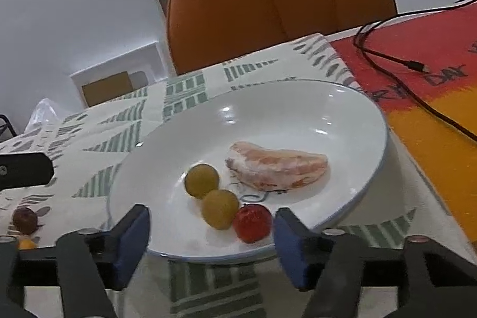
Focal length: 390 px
Question: What's the actual width across the pale pink fruit segment in centimeters?
Answer: Approx. 3.0 cm.

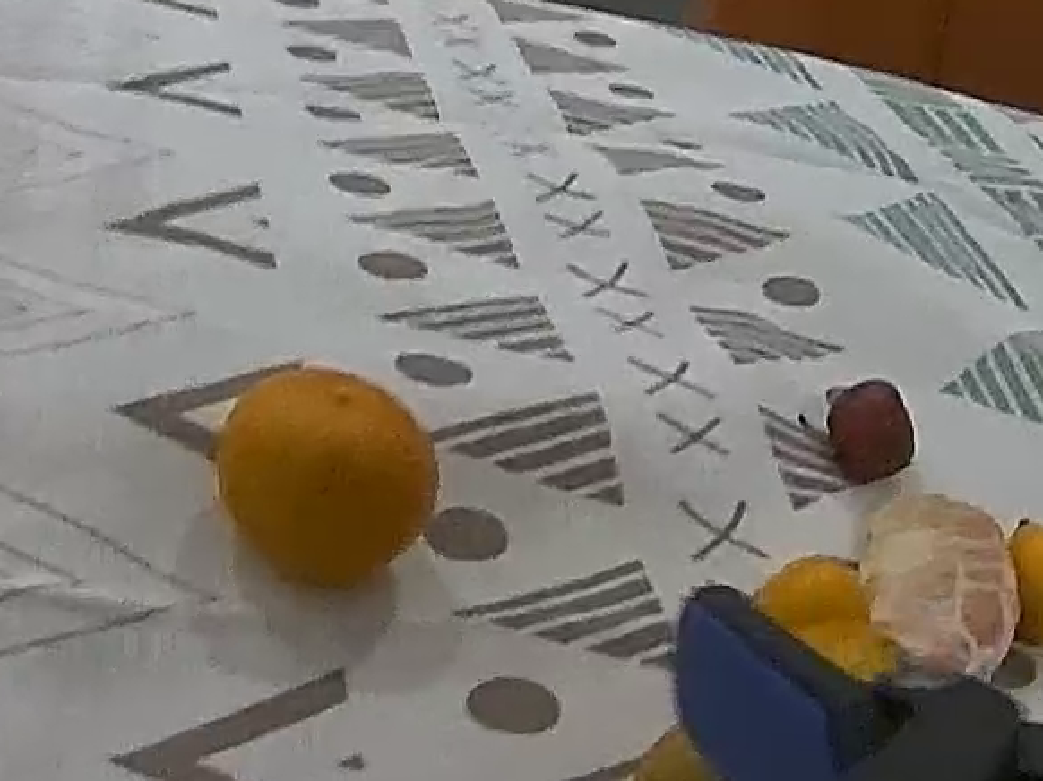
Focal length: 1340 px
Question: What's the actual width across the orange at x=325, y=466 in centimeters?
Answer: Approx. 4.0 cm.

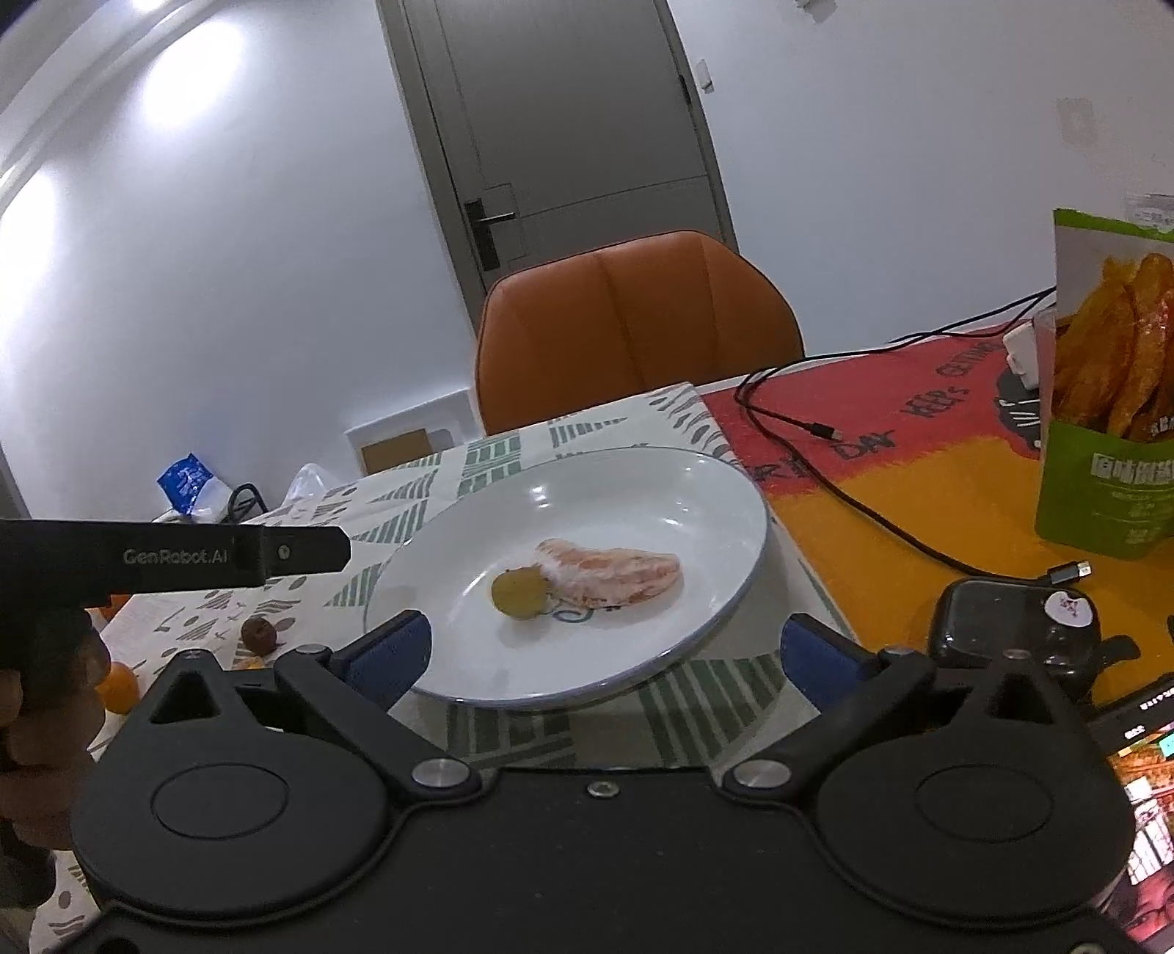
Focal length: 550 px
Question: What's the actual width across the small yellow fruit at x=519, y=591 in centimeters?
Answer: Approx. 2.9 cm.

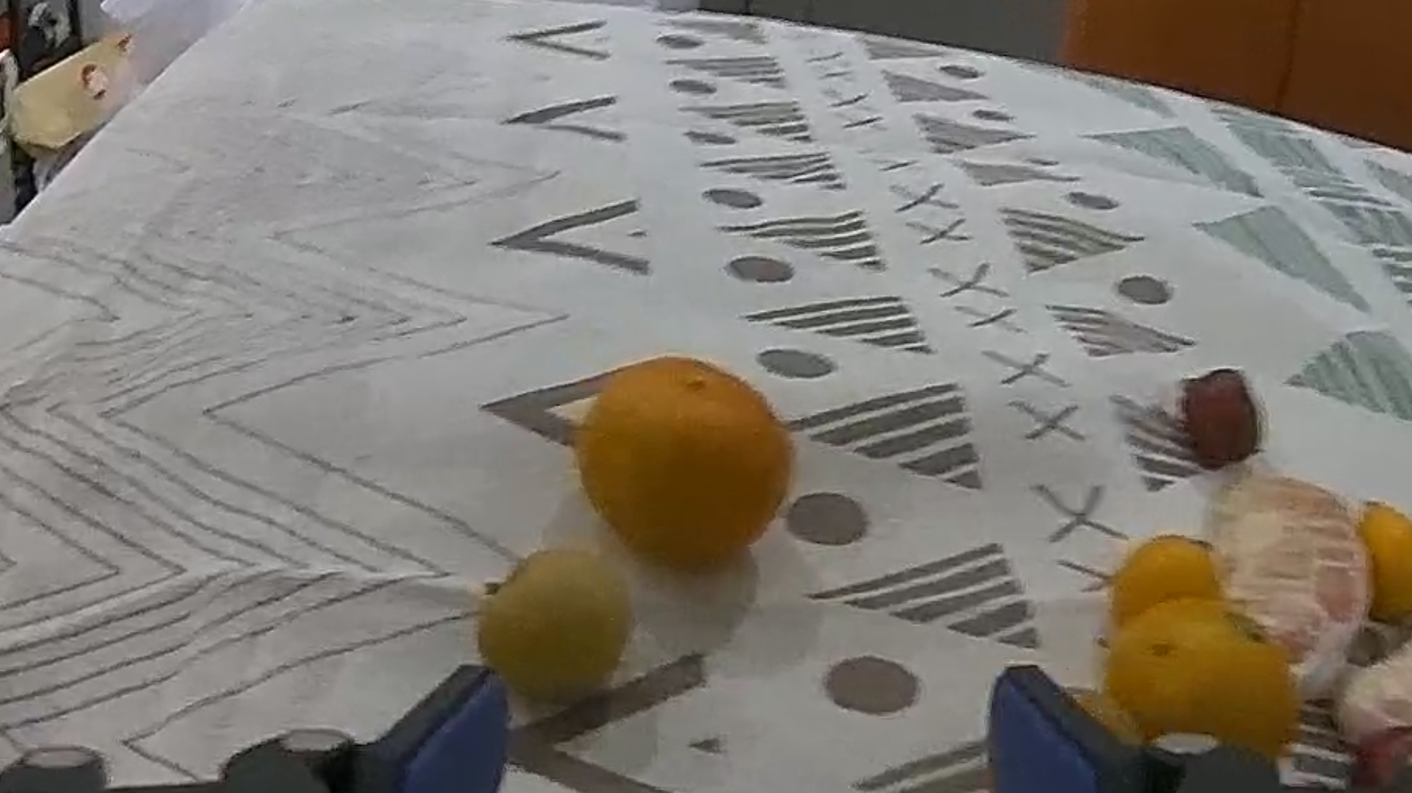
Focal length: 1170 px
Question: What's the actual width across the large orange at x=684, y=459 in centimeters?
Answer: Approx. 4.1 cm.

